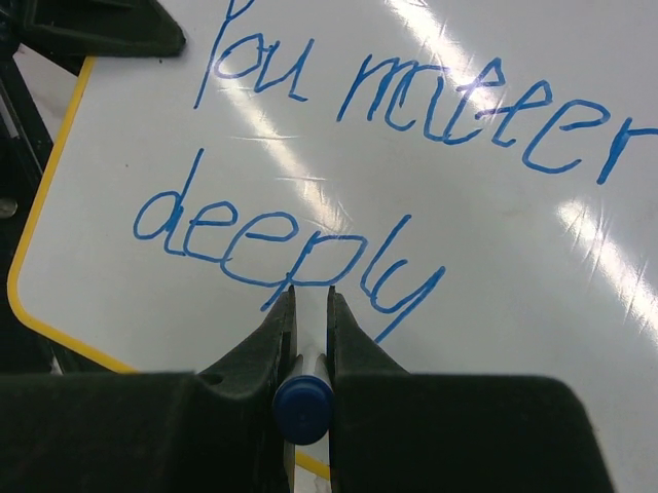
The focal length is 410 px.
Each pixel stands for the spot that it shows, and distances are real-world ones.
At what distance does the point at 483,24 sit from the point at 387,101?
0.183 feet

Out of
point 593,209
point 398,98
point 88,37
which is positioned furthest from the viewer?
point 88,37

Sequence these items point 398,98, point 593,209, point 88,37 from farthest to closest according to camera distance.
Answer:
point 88,37 → point 398,98 → point 593,209

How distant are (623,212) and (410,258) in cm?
9.0

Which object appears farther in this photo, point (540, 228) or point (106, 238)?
point (106, 238)

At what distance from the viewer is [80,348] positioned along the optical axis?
0.216 metres

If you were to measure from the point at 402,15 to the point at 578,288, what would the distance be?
149 mm

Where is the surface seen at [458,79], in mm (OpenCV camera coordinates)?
(58, -78, 185)

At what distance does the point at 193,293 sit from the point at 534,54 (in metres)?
0.197

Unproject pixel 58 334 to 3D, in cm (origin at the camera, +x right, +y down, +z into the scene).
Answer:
(-15.0, 4.7, 21.9)

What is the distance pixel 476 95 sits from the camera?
18.3 cm

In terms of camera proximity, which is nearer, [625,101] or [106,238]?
[625,101]

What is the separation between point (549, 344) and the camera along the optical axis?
169 mm

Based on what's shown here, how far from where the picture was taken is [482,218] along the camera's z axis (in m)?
0.179

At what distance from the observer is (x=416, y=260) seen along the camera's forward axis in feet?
0.602

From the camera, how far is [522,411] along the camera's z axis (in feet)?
0.115

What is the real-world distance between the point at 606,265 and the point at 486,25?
0.393 feet

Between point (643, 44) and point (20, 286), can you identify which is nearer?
point (643, 44)

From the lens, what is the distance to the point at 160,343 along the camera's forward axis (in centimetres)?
20.7

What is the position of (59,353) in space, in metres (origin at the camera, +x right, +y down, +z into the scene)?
(-0.319, 0.123, 0.466)

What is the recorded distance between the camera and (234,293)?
201mm

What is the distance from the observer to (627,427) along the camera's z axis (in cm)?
16.1

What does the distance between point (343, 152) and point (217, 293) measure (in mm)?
94
